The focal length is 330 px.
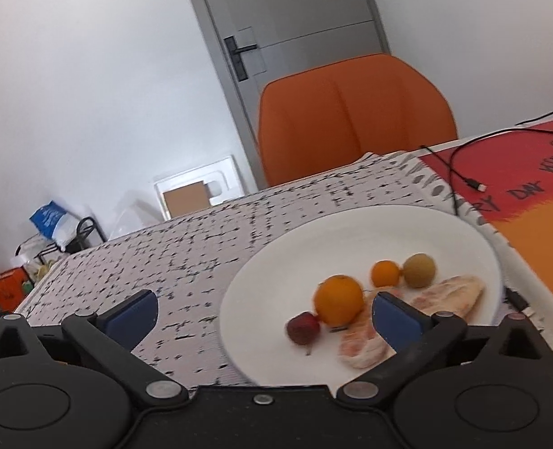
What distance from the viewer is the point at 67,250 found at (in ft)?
5.736

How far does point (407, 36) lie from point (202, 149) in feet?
3.860

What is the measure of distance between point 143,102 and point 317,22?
987 millimetres

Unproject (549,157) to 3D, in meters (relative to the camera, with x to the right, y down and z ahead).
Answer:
(0.389, -0.091, 0.351)

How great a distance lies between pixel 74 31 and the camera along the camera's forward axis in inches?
53.63

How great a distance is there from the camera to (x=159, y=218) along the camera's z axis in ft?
5.949

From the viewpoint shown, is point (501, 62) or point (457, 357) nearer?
point (457, 357)

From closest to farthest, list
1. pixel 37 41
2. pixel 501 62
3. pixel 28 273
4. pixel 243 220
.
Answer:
pixel 243 220
pixel 501 62
pixel 37 41
pixel 28 273

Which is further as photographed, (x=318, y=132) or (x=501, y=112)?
(x=501, y=112)

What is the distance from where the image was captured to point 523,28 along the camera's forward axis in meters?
0.567

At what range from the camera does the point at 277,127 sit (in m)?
0.705

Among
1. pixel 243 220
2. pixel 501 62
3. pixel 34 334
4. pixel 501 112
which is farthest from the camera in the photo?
pixel 501 112

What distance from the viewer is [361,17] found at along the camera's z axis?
4.716 feet

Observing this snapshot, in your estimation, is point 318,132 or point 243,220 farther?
point 318,132

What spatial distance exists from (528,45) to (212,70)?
55.22 inches

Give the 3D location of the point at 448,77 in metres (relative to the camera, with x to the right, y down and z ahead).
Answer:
(0.665, -0.556, 1.079)

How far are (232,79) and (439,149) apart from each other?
4.313ft

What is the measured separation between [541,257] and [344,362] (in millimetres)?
197

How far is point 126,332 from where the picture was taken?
10.0cm

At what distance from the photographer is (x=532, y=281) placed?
0.629ft

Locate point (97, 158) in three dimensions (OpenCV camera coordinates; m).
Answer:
(-1.019, -0.370, 1.699)

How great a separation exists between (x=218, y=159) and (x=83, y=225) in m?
0.943

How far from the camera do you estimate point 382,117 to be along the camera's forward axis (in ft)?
2.464
